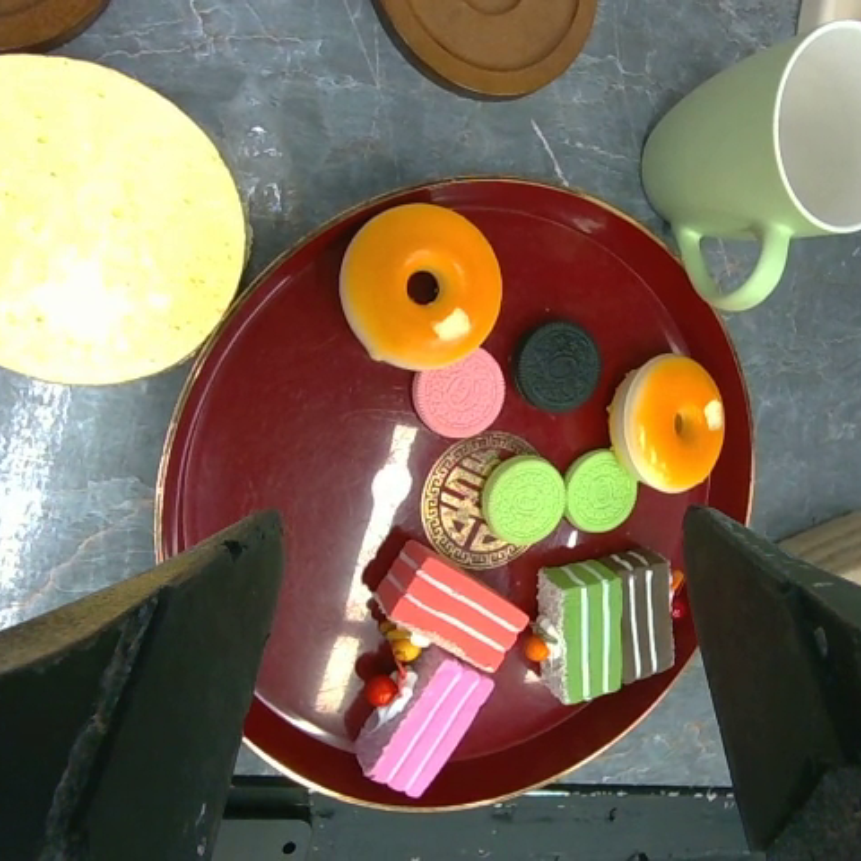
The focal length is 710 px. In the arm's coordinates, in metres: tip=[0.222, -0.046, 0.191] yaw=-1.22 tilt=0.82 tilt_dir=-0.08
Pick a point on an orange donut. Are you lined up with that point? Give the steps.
Orange donut: pixel (420, 282)
Spot straight below the gripper: (319, 426)
Gap right in the image: about 0.038 m
Gap up in the image: about 0.062 m
Image right, in the arm's axes = (cos(yaw), sin(yaw)) = (cos(-1.22), sin(-1.22)) = (0.344, -0.939)
Image up, in the arm's axes = (-sin(yaw), cos(yaw)) = (0.939, 0.344)
Move = gap right * image right + gap up * image up = 0.038 * (0.344, -0.939) + 0.062 * (0.939, 0.344) = (0.071, -0.014) m
Goal = tip + move = (0.222, -0.046) + (0.071, -0.014) = (0.293, -0.060) m
Distance to move = sqrt(0.071^2 + (-0.014)^2) = 0.072 m
Lined up (within 0.02 m)? 0.072 >= 0.02, so no
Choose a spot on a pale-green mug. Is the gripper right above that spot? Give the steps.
Pale-green mug: pixel (840, 133)
Spot straight below the gripper: (319, 426)
Gap right in the image: about 0.224 m
Gap up in the image: about 0.131 m
Image right, in the arm's axes = (cos(yaw), sin(yaw)) = (cos(-1.22), sin(-1.22)) = (0.344, -0.939)
Image up, in the arm's axes = (-sin(yaw), cos(yaw)) = (0.939, 0.344)
Move = gap right * image right + gap up * image up = 0.224 * (0.344, -0.939) + 0.131 * (0.939, 0.344) = (0.200, -0.165) m
Goal = tip + move = (0.222, -0.046) + (0.200, -0.165) = (0.422, -0.211) m
Distance to move = sqrt(0.200^2 + (-0.165)^2) = 0.259 m
Lined up (within 0.02 m)? 0.259 >= 0.02, so no
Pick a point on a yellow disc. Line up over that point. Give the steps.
Yellow disc: pixel (78, 234)
Spot straight below the gripper: (319, 426)
Gap right in the image: about -0.085 m
Gap up in the image: about 0.074 m
Image right, in the arm's axes = (cos(yaw), sin(yaw)) = (cos(-1.22), sin(-1.22)) = (0.344, -0.939)
Image up, in the arm's axes = (-sin(yaw), cos(yaw)) = (0.939, 0.344)
Move = gap right * image right + gap up * image up = -0.085 * (0.344, -0.939) + 0.074 * (0.939, 0.344) = (0.040, 0.105) m
Goal = tip + move = (0.222, -0.046) + (0.040, 0.105) = (0.262, 0.059) m
Distance to move = sqrt(0.040^2 + 0.105^2) = 0.112 m
Lined up to begin with (within 0.02 m)? 0.112 >= 0.02, so no
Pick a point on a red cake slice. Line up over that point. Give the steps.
Red cake slice: pixel (433, 600)
Spot straight below the gripper: (319, 426)
Gap right in the image: about 0.043 m
Gap up in the image: about -0.078 m
Image right, in the arm's axes = (cos(yaw), sin(yaw)) = (cos(-1.22), sin(-1.22)) = (0.344, -0.939)
Image up, in the arm's axes = (-sin(yaw), cos(yaw)) = (0.939, 0.344)
Move = gap right * image right + gap up * image up = 0.043 * (0.344, -0.939) + (-0.078) * (0.939, 0.344) = (-0.058, -0.067) m
Goal = tip + move = (0.222, -0.046) + (-0.058, -0.067) = (0.164, -0.113) m
Distance to move = sqrt((-0.058)^2 + (-0.067)^2) = 0.089 m
Lined up to begin with (within 0.02 m)? 0.089 >= 0.02, so no
